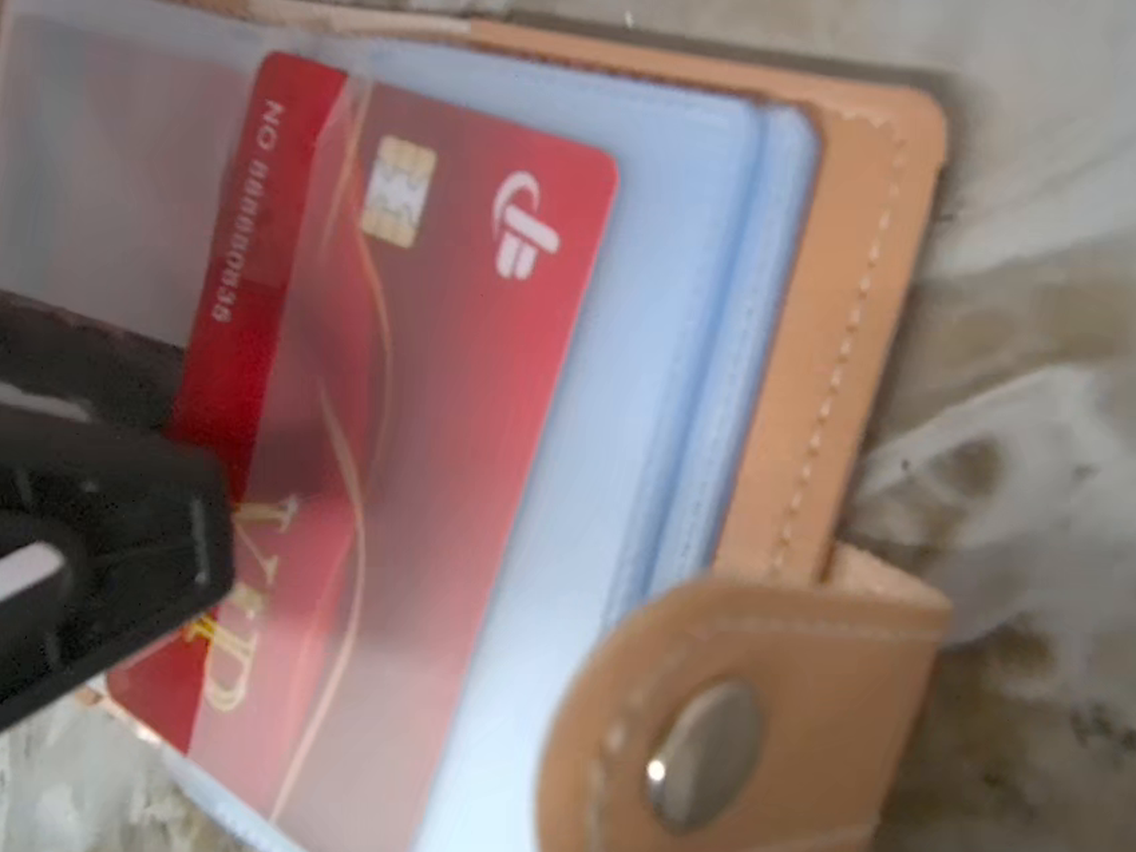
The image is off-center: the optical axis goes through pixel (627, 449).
Question: Relative to the camera, where is the red VIP credit card? Axes are x forward, y left, z up; units are centimetres.
Answer: (10.3, 2.4, 2.4)

